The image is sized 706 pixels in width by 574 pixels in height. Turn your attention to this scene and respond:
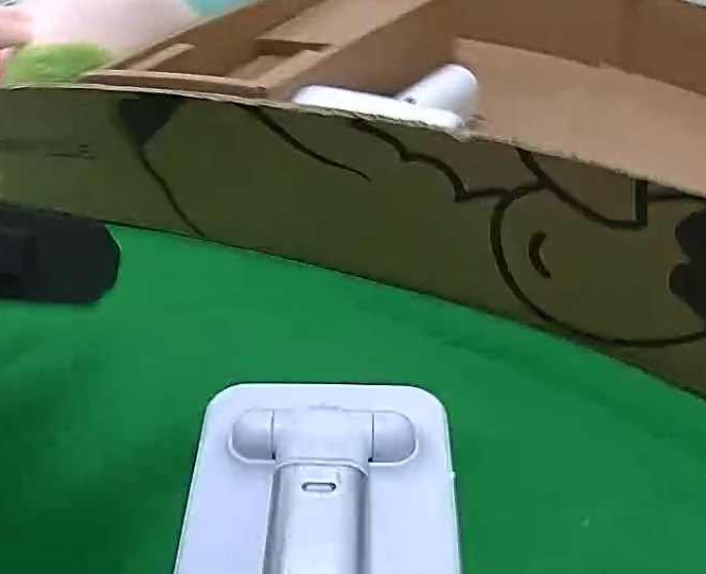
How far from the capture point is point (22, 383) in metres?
0.212

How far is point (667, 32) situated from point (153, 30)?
40.1cm

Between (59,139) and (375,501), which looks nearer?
(375,501)

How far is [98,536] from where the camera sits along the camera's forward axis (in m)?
0.162

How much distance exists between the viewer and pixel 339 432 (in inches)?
5.78

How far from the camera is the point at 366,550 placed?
12.6cm

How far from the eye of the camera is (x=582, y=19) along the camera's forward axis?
490mm

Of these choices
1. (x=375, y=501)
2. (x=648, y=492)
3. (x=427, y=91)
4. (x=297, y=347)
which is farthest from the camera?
(x=427, y=91)

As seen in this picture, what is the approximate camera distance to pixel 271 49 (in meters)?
0.342

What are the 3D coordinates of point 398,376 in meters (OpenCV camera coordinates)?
(0.015, 0.029, 0.211)

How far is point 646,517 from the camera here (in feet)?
0.553

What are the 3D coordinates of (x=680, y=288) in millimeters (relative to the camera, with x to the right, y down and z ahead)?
(103, -6, 188)

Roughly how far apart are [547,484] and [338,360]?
80mm

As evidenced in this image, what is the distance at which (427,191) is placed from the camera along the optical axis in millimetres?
210

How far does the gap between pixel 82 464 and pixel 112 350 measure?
2.06 inches

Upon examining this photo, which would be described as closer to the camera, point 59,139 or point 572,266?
point 572,266

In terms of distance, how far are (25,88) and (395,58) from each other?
0.618 ft

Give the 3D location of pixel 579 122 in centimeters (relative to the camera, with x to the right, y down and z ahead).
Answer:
(14.4, -11.0, 39.2)

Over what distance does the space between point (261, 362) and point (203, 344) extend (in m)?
0.024

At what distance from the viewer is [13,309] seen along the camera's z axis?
24.8cm

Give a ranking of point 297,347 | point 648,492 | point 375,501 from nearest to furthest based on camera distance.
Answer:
1. point 375,501
2. point 648,492
3. point 297,347

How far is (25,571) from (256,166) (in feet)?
0.511

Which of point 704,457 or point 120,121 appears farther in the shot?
point 120,121
